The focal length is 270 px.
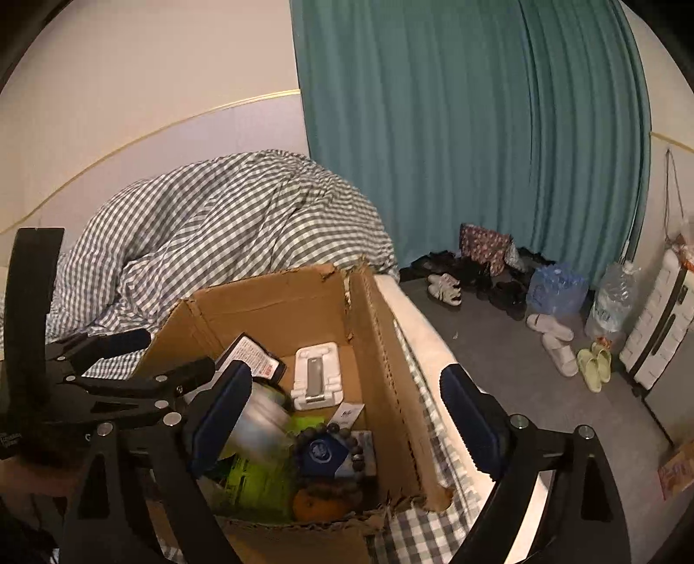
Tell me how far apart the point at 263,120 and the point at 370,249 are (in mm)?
976

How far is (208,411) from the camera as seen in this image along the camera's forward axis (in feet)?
0.253

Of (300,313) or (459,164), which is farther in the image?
(459,164)

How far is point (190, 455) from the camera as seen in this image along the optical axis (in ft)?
0.196

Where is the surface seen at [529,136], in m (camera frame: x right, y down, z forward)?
(1.276, -1.084, 1.318)

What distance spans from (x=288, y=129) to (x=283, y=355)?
3.632 feet

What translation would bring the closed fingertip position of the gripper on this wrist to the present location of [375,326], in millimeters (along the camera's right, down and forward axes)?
(22, -7, 95)

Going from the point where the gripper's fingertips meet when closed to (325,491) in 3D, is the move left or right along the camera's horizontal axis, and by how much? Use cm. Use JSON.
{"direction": "left", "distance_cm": 2.0}

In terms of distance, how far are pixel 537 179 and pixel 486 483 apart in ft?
6.745

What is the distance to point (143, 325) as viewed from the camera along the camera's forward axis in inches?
19.63

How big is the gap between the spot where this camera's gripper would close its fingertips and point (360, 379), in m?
0.227

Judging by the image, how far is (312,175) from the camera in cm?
59.6

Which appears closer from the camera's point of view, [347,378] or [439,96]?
[347,378]

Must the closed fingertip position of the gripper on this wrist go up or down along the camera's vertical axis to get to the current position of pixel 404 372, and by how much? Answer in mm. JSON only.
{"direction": "down", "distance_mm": 24}

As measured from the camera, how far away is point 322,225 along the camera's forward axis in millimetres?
490

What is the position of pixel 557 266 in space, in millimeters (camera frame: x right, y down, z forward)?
(1258, -148, 1240)

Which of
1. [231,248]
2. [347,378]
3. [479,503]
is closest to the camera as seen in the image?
[479,503]

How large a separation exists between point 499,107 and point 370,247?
5.168 ft

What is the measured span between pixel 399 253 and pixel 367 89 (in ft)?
3.269

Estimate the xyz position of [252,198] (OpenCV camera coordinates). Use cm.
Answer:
(-18.1, -17.7, 46.5)

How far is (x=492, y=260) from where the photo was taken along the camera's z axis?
1.545 meters

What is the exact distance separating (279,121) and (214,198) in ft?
2.737

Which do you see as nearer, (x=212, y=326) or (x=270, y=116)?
(x=212, y=326)

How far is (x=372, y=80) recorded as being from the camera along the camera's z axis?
3.460ft

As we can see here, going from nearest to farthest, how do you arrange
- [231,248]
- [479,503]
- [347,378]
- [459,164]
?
1. [479,503]
2. [347,378]
3. [231,248]
4. [459,164]

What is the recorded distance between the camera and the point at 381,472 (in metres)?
0.187

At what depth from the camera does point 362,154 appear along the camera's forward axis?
1272 millimetres
